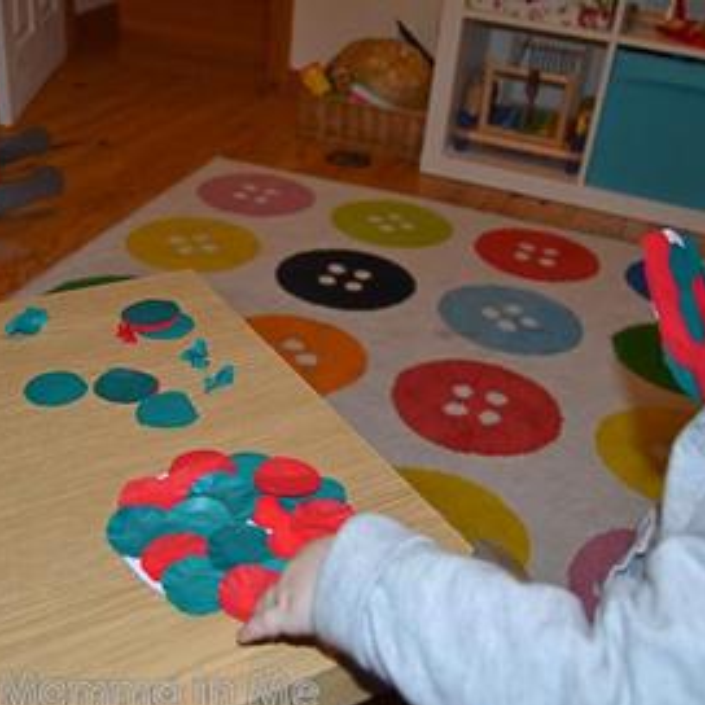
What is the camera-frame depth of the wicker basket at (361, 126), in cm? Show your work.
Opposite edges: (297, 114), (422, 138)
Real size across the view: about 33.2 cm
Size in pixels = sqrt((422 - 297)^2 + (138 - 114)^2) = 127 px
Focal length: about 960 px
Depth = focal length * real size / size in pixels = 960 * 33.2 / 127 = 251.0 cm
